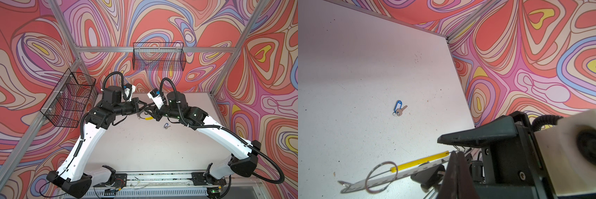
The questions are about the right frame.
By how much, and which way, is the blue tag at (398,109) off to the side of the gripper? Close to 22.3 centimeters left.
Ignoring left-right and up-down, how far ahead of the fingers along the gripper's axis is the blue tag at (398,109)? 32.3 centimeters.
